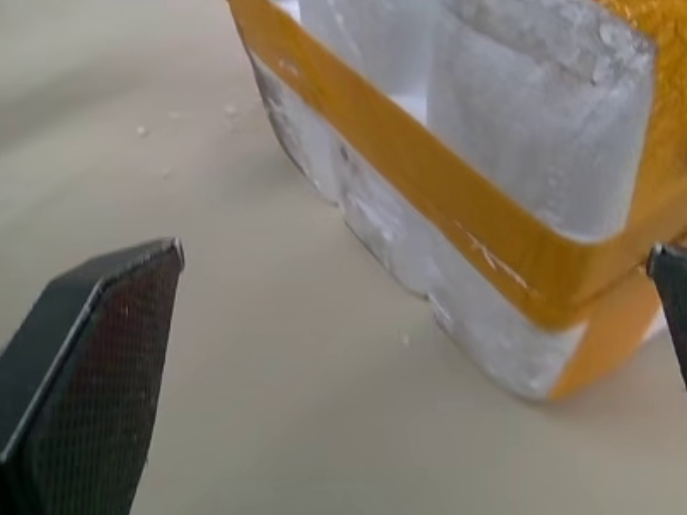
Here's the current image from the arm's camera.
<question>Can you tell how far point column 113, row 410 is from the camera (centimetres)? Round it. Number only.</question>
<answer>7</answer>
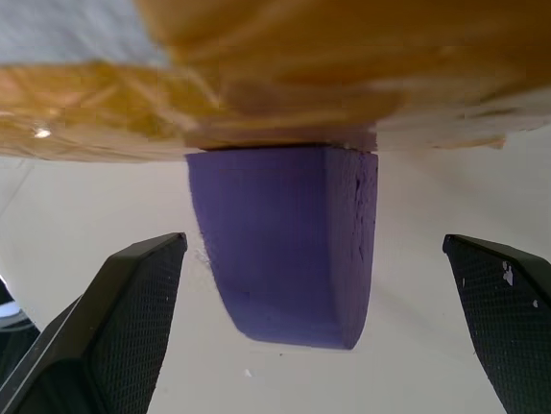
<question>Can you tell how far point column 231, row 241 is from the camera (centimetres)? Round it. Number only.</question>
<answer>7</answer>
